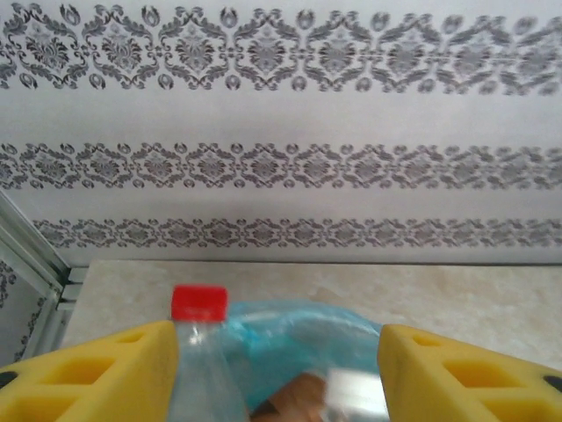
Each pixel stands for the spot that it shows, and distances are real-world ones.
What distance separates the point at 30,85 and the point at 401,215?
44.4 centimetres

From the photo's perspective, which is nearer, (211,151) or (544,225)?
(211,151)

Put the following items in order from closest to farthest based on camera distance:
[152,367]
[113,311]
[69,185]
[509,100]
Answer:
[152,367] → [509,100] → [69,185] → [113,311]

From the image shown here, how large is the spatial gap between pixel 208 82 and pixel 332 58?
0.11 metres

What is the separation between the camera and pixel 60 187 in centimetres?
41.1

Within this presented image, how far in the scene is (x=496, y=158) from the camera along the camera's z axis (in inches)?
15.57

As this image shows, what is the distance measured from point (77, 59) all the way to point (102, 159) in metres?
0.12

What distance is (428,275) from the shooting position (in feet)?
1.79

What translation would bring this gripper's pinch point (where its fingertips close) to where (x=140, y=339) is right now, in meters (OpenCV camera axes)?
(-0.031, -0.006, -0.016)

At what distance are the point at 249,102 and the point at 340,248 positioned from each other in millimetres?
290

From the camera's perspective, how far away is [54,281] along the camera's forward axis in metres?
0.53

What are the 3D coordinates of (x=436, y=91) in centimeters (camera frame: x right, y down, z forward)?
(15.3, -11.5, 32.4)

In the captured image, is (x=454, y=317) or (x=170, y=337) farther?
(x=454, y=317)

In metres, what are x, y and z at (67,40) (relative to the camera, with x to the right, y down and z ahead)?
(-0.168, -0.140, 0.276)

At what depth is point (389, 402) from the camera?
0.285 feet

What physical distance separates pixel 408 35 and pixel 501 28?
0.08 m

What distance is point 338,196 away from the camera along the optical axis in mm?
441

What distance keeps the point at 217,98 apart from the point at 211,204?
0.516 ft

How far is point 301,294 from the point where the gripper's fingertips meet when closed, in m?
0.44

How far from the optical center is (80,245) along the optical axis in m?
0.51

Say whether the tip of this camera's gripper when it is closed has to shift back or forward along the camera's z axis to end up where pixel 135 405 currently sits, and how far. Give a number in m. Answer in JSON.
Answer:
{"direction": "back", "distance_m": 0.025}

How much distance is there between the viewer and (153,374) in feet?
0.26

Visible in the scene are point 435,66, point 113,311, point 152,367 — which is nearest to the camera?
point 152,367

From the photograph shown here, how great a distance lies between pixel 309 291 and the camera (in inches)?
20.62

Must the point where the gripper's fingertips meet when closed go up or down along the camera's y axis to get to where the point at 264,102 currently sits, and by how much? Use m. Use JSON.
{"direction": "up", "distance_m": 0.140}

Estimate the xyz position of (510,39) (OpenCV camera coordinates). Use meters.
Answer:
(0.197, -0.146, 0.286)

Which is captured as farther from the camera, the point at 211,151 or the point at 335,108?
the point at 211,151
